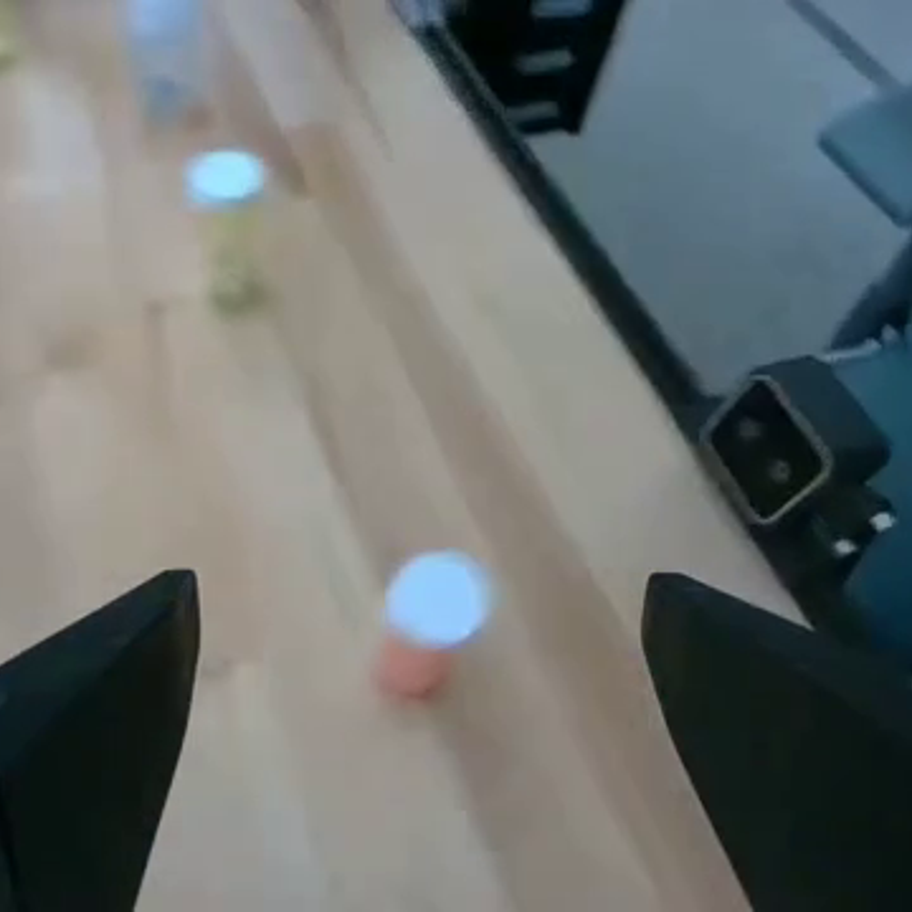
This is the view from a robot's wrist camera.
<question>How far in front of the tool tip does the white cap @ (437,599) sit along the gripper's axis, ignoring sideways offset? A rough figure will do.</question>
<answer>98 mm</answer>
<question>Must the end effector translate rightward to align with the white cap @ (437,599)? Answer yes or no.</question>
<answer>yes</answer>
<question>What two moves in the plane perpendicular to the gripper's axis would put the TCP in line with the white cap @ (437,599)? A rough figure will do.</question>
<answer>12 mm right, then 54 mm down</answer>
